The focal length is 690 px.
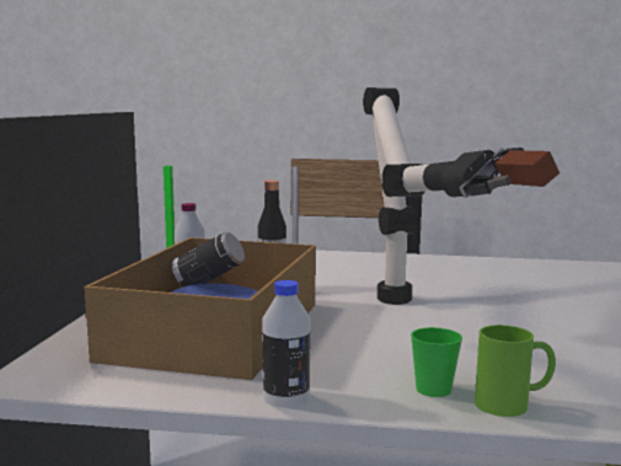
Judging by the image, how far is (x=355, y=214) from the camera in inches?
107.12

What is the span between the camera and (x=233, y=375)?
99.0 cm

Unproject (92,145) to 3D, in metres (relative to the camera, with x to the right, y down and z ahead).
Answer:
(-0.504, -0.202, 1.613)

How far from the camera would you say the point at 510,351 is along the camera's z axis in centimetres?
85.6

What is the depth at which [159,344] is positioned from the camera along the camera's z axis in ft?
3.315

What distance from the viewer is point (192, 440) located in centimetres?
221.0

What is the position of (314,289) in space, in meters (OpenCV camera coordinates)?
(0.007, 0.110, 1.328)

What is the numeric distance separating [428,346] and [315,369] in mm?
197

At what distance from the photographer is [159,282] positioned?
1249 millimetres

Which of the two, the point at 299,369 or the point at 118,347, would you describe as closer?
the point at 299,369

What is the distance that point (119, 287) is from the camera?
1113mm

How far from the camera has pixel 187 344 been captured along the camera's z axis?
999 mm

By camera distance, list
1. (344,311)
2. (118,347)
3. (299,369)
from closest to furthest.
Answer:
(299,369)
(118,347)
(344,311)

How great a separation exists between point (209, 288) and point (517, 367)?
598 millimetres

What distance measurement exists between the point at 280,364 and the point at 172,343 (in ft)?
0.661

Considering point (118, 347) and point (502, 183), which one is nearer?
point (502, 183)

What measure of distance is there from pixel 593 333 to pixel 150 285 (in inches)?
30.80
